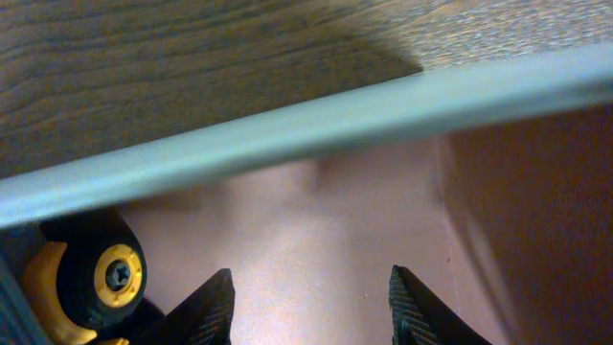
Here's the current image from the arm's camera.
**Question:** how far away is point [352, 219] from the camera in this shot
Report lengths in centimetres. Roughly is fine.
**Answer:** about 13 cm

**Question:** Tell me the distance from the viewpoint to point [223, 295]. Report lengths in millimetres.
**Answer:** about 84 mm

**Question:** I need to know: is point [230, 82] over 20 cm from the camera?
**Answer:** no

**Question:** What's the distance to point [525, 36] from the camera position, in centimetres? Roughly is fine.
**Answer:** about 10 cm

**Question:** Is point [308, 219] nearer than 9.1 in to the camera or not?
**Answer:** yes

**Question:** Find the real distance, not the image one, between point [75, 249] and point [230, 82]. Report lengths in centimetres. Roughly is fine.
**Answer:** about 8 cm

